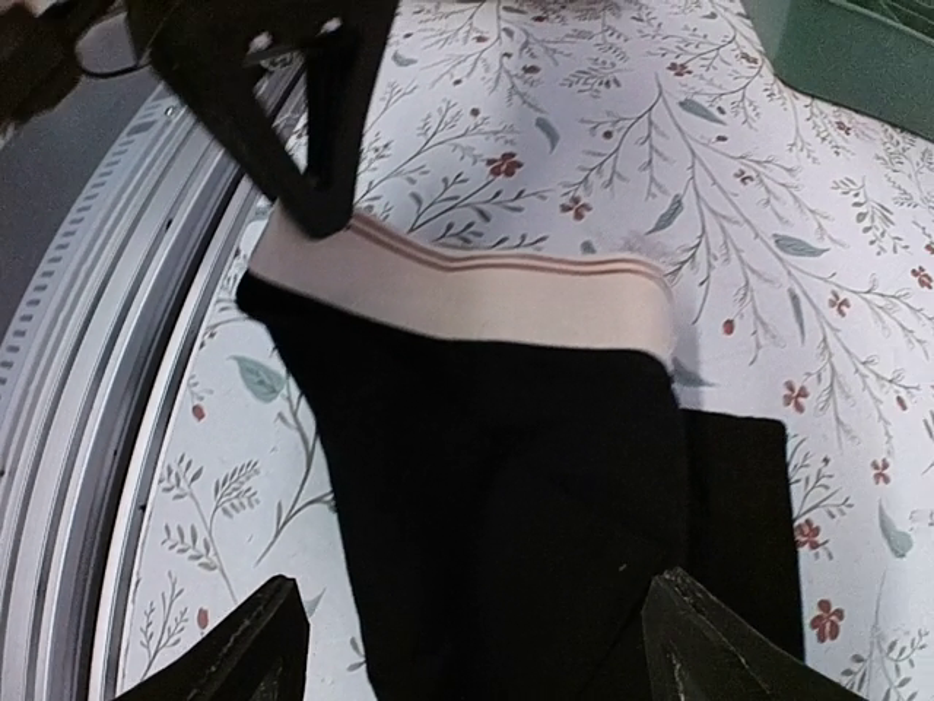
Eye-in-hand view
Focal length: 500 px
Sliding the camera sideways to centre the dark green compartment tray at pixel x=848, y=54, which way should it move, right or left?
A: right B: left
A
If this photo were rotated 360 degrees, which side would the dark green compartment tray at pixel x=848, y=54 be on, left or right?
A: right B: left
A
